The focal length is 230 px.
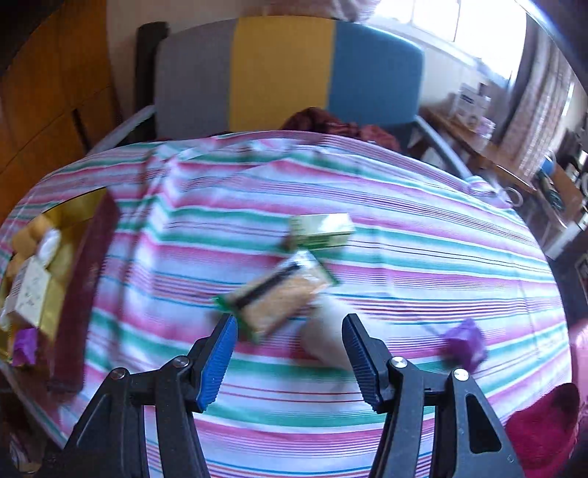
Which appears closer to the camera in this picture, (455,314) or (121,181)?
(455,314)

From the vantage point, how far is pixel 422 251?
278 mm

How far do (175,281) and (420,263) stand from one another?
11.95 inches

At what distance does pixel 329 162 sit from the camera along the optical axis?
35.5 centimetres

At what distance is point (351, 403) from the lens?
16.6 centimetres

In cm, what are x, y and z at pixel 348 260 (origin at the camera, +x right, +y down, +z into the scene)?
(7.0, 0.5, 26.0)

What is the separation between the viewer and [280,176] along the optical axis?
33.6 cm

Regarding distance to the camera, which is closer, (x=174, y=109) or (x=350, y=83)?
(x=350, y=83)

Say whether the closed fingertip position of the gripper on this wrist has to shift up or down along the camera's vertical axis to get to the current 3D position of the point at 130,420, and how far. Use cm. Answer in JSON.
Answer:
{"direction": "down", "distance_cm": 1.8}

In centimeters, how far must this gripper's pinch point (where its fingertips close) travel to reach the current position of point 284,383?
8.7

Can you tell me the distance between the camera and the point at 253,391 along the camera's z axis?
16.8cm

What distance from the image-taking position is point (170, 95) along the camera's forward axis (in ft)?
2.236

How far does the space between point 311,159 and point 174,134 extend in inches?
32.26

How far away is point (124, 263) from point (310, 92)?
2.674ft

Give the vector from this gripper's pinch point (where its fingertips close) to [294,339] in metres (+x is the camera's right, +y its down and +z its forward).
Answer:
(0.004, 0.041, 0.071)

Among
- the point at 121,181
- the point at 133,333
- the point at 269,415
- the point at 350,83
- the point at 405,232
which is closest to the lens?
the point at 269,415

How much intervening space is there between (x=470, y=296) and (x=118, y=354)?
437mm

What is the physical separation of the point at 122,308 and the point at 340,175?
1.198 feet

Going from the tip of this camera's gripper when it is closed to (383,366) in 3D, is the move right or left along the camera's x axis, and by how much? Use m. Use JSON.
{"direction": "right", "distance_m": 0.035}

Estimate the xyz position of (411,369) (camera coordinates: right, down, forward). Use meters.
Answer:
(0.046, 0.042, 0.068)

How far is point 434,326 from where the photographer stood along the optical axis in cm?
21.5

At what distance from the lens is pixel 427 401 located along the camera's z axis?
60 mm

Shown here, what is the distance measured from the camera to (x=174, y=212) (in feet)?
0.948

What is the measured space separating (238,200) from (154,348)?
0.711ft

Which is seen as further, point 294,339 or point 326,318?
point 294,339

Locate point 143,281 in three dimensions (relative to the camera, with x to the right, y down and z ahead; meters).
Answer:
(-0.162, 0.027, 0.212)

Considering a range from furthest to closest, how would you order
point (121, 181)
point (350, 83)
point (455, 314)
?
point (350, 83) > point (121, 181) > point (455, 314)
